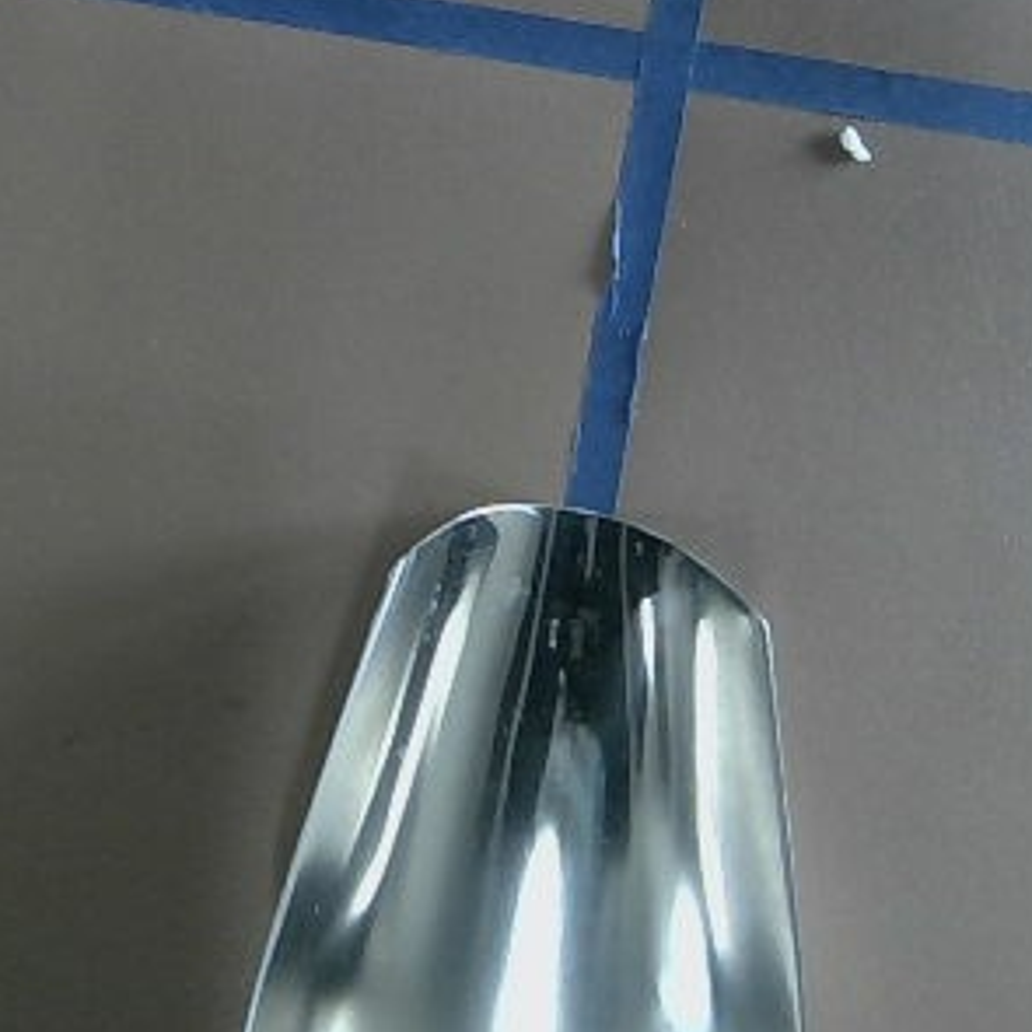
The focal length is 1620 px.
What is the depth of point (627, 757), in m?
0.293
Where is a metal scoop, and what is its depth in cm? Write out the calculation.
Location: (529, 995)
Edges: (295, 855), (788, 855)
Size in the image = 788 - 295 = 493 px
True size ≈ 9.0 cm
Distance = focal length · true size / size in the image = 1620 · 9.0 / 493 = 29.6 cm
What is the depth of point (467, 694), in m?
0.295
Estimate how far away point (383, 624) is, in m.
0.300
